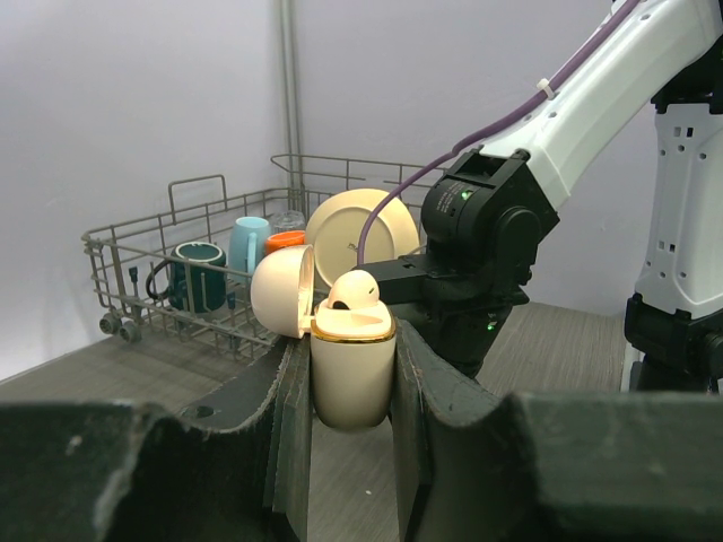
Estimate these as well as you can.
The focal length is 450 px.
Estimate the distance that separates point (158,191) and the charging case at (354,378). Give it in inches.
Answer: approximately 29.4 in
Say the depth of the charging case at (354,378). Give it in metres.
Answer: approximately 0.115 m
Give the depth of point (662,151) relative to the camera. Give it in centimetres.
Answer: approximately 38.6 cm
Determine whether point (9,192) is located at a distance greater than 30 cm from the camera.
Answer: yes
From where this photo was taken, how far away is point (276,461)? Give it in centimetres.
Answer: approximately 7.2 cm
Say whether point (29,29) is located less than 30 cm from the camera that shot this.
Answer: no
